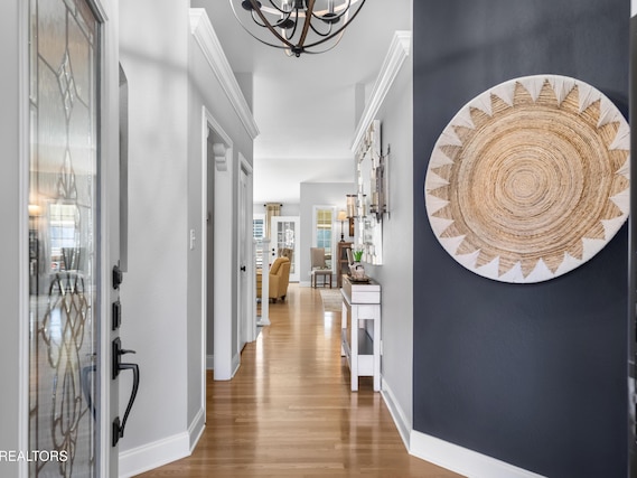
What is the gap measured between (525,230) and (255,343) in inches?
138

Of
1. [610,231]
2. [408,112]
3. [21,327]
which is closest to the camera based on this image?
[21,327]

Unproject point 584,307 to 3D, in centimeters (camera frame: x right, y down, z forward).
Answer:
(110, 28, 177)

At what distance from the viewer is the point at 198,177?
2.60 meters

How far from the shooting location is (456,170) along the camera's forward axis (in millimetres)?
2152

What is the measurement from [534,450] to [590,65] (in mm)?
1672

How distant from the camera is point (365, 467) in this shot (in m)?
2.20

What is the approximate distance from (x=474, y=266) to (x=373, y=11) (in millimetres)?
2318

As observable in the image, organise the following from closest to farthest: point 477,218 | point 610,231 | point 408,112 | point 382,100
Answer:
1. point 610,231
2. point 477,218
3. point 408,112
4. point 382,100

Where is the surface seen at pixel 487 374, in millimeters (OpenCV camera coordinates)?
(812, 650, 2055)

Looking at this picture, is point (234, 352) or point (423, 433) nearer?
point (423, 433)

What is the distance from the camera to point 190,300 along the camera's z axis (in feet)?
7.90

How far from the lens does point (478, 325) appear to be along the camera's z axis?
2.09 meters

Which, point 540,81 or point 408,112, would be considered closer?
point 540,81

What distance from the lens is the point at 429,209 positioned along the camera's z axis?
88.6 inches

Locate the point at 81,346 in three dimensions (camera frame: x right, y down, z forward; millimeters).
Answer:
(-510, 231, 933)

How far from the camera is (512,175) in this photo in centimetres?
196

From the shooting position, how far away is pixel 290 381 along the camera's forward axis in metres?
3.54

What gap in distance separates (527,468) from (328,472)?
93cm

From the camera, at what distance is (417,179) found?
7.77ft

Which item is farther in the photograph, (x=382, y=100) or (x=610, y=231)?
(x=382, y=100)

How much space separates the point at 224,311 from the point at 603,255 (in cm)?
265

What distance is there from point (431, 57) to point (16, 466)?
236 centimetres
